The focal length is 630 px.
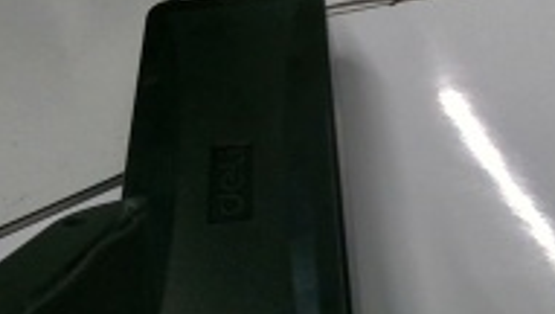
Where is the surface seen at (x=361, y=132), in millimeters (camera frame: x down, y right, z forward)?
(-7, 24, 179)

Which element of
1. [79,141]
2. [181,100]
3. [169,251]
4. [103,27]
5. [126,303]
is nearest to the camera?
[126,303]

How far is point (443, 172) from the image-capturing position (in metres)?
0.166

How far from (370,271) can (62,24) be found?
0.145 m

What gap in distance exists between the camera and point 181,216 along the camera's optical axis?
0.140 metres

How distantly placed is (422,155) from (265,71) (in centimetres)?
4.8

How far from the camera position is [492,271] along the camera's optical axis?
0.484 ft

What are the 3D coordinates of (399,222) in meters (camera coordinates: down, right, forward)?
(0.017, 0.032, 0.161)

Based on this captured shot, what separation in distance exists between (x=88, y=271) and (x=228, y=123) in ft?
0.260

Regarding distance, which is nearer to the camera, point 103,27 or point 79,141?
point 79,141

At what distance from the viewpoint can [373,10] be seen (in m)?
0.205

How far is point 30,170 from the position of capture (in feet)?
0.651

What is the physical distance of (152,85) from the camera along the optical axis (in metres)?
0.164

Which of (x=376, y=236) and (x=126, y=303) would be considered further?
(x=376, y=236)

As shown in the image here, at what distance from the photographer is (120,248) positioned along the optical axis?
0.274 feet

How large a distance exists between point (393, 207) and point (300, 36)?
51 mm

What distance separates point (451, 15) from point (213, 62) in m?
0.081

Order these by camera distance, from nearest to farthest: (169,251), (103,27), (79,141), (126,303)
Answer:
(126,303), (169,251), (79,141), (103,27)

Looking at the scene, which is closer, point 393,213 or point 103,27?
point 393,213

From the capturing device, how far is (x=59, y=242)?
0.260 feet

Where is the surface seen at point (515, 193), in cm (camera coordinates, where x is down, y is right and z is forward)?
(0.9, 6.2, 15.8)

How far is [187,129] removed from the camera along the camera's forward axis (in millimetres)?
154
